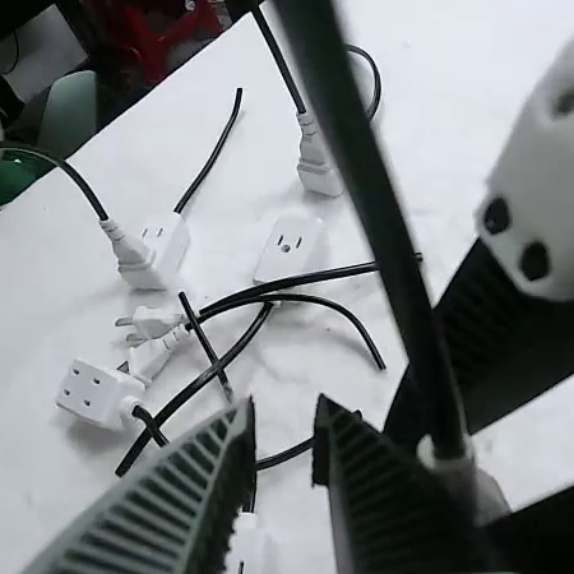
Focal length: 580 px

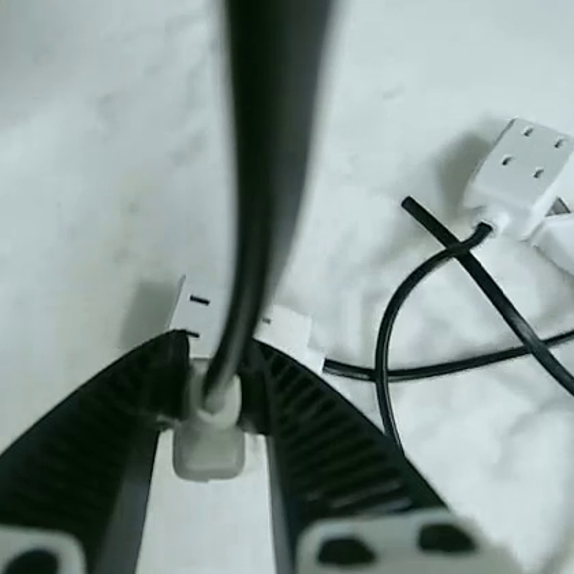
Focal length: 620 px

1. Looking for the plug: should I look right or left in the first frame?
left
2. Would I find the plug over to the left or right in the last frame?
right
